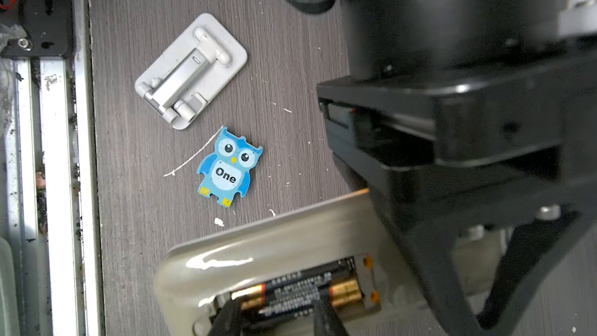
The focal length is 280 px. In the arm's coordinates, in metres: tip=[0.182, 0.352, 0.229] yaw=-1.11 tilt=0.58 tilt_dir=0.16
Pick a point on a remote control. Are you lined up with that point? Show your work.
Remote control: at (278, 233)
Going straight down, the gripper lands at: (272, 305)
Error right in the image ≈ 0.001 m
Error up in the image ≈ 0.024 m
Image right, in the arm's axes = (cos(yaw), sin(yaw)) = (cos(-1.11), sin(-1.11)) = (0.445, -0.896)
Image up, in the arm's axes = (-sin(yaw), cos(yaw)) = (0.896, 0.445)
Move = error right × image right + error up × image up = 0.001 × (0.445, -0.896) + 0.024 × (0.896, 0.445) = (0.022, 0.010) m
New position = tip + move = (0.182, 0.352) + (0.022, 0.010) = (0.204, 0.362) m
Distance to move = √(0.022² + 0.010²) = 0.024 m
Lined up (within 0.02 m)? 0.024 ≥ 0.02, so no
